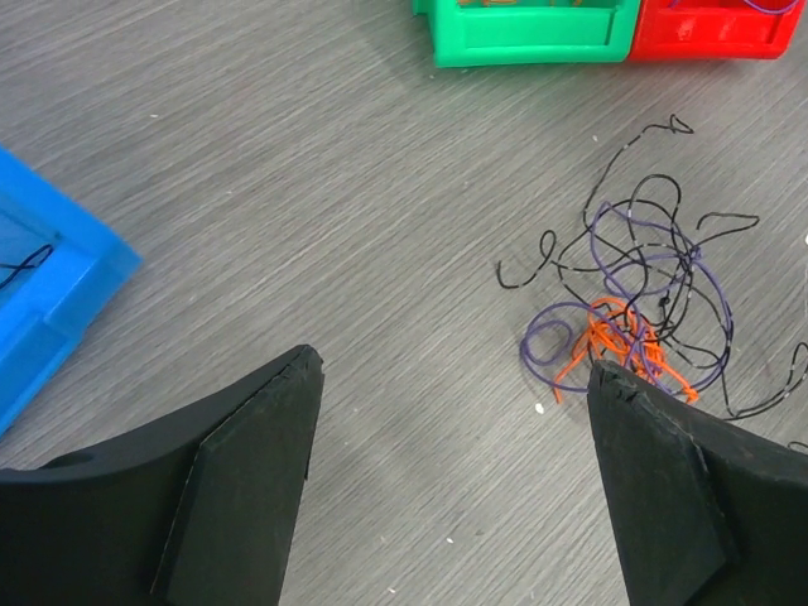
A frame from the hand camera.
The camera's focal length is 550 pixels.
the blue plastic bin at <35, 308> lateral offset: 0.155 m to the left
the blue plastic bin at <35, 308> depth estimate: 0.199 m
